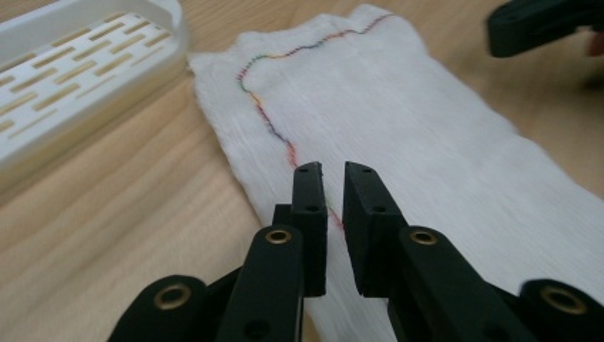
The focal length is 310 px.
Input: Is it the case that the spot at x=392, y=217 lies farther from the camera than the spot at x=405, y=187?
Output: nope
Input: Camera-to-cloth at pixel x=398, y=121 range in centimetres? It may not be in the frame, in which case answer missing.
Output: 16.1 cm
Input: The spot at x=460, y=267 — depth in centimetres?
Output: 6.0 cm
